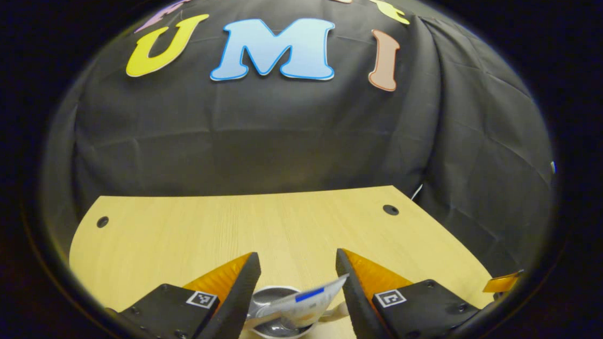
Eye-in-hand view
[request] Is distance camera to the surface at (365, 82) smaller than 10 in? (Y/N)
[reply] N.
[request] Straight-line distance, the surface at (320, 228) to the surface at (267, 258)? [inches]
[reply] 6.3 in.
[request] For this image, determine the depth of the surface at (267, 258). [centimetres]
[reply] 29.5 cm.
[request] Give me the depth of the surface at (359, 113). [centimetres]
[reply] 53.3 cm.
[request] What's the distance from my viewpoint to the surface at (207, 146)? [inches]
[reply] 17.9 in.
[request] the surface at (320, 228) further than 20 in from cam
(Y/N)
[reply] N.
